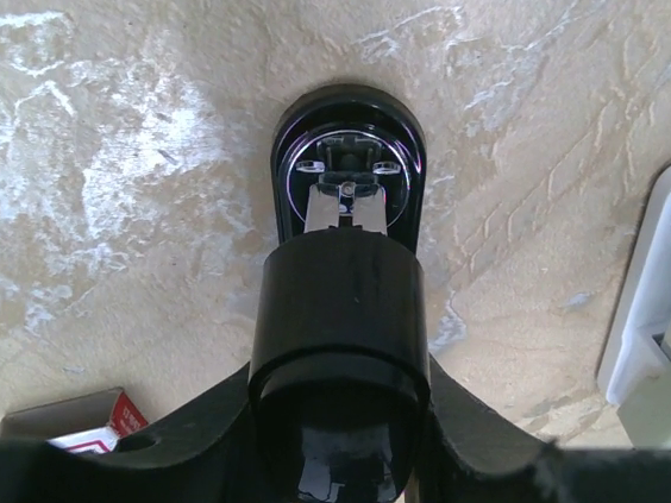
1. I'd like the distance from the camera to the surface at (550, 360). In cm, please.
It's about 18.5 centimetres away.
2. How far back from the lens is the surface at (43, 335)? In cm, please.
The depth is 15.2 centimetres.
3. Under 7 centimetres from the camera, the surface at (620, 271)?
No
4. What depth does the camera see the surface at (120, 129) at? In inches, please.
About 4.6 inches.
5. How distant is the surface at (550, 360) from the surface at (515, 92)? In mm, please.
Straight line: 109 millimetres.
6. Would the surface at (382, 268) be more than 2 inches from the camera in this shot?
Yes
